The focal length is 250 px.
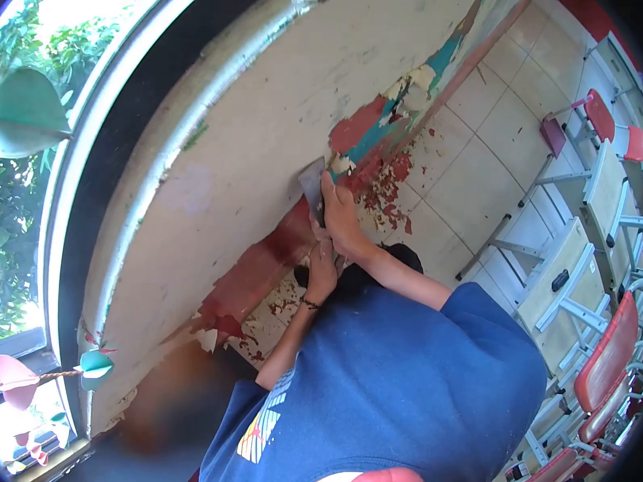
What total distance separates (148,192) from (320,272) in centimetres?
32.6

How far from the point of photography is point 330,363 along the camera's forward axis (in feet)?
0.908

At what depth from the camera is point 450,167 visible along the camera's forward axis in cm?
135.3

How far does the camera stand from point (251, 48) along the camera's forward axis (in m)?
0.106

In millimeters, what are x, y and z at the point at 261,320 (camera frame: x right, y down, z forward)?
(-418, 567, 1655)

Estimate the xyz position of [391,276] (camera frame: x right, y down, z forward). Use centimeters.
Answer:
(11.2, 5.6, 38.1)

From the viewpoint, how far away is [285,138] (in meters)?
0.217

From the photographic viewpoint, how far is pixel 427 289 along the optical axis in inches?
14.98

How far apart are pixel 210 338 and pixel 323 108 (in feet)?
2.146

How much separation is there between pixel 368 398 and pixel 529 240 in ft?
5.385

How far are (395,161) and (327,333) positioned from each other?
1.256 metres

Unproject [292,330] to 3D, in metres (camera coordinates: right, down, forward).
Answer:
(-0.052, 0.165, 0.433)

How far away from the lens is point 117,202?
0.430 feet

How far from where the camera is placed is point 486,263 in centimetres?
129.7

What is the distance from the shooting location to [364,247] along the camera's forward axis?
369 millimetres

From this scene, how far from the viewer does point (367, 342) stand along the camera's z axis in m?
0.266
